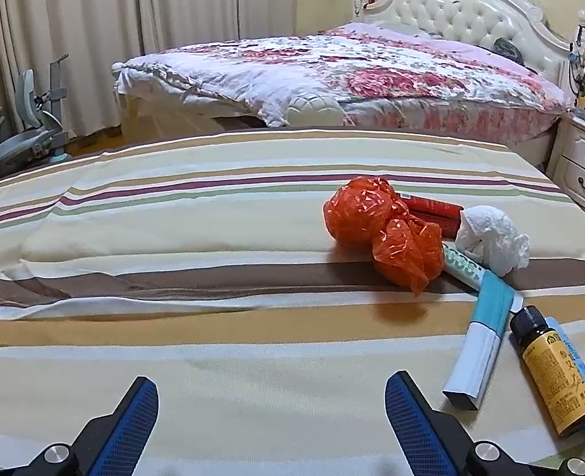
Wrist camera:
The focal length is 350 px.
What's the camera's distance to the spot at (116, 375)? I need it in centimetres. 14
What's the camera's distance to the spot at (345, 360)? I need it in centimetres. 16
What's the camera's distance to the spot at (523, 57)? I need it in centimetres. 160
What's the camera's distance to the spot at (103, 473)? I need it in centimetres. 6
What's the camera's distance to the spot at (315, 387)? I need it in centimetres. 14
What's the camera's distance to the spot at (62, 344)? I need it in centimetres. 16
